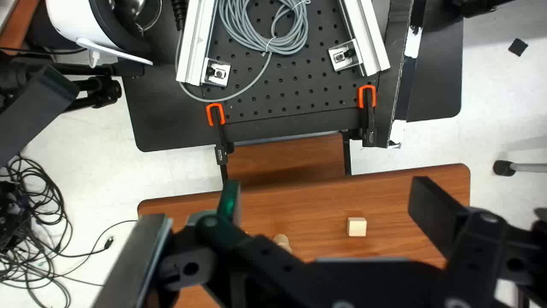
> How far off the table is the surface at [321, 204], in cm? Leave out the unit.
0.0
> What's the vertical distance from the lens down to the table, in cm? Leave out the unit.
54.2
